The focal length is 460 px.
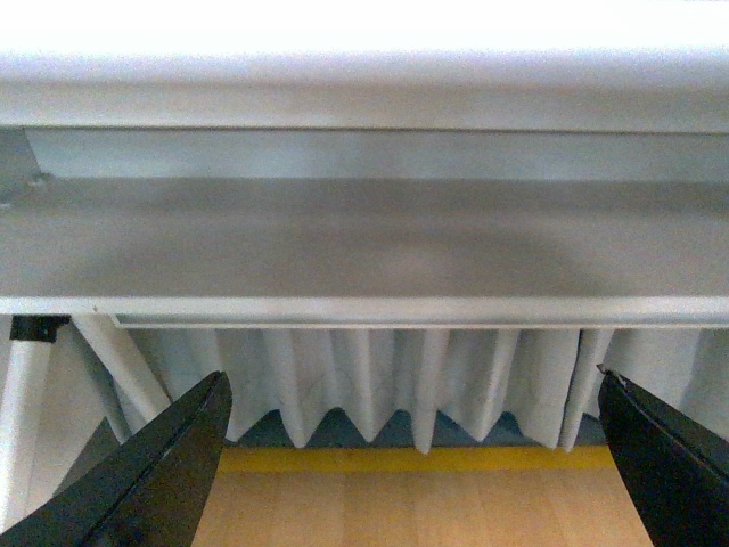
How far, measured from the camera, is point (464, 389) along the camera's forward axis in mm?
808

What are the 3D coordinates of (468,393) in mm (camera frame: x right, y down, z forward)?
(185, 201, 802)

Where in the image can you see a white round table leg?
(23,433)

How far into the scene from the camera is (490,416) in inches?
30.53

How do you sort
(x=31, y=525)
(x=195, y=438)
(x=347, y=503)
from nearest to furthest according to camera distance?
1. (x=31, y=525)
2. (x=195, y=438)
3. (x=347, y=503)

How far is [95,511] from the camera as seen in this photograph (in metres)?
0.06

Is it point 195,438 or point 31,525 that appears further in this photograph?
point 195,438

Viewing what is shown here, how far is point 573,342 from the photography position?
70.1 cm

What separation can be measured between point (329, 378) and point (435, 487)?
9.77 inches

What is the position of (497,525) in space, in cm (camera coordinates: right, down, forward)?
(20.7, 38.2, 70.2)

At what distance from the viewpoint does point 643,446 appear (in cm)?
8.3

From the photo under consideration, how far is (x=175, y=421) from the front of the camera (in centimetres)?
8.0

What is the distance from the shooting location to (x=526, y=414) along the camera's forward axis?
773mm

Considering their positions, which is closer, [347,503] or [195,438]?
[195,438]

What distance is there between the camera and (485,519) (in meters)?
0.71

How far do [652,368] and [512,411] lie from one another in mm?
243

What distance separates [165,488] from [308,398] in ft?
2.40
